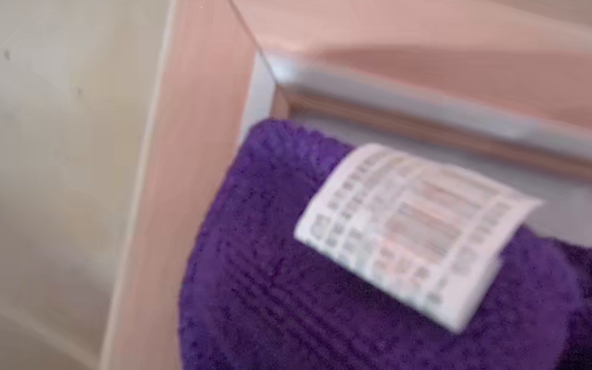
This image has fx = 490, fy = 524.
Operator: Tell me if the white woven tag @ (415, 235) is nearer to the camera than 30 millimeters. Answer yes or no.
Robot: No
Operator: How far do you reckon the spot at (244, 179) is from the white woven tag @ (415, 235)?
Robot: 34 millimeters
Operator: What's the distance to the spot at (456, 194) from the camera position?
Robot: 66 millimeters
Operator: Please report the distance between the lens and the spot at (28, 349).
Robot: 117 millimeters
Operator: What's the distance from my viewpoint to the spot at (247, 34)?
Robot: 104 millimeters
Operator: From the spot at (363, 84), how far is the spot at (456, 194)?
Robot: 42 millimeters
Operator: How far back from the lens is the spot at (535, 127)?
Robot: 99 millimeters
